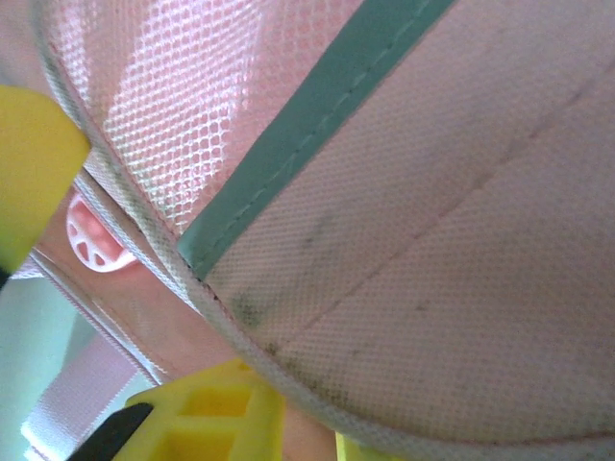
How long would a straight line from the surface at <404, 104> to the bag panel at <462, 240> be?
2.5 cm.
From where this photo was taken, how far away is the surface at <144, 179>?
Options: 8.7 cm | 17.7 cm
8.7 cm
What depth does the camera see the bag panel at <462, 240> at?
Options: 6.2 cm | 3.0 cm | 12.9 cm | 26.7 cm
6.2 cm
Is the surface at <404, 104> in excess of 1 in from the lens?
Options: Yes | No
Yes
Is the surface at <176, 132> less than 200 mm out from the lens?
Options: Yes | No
Yes
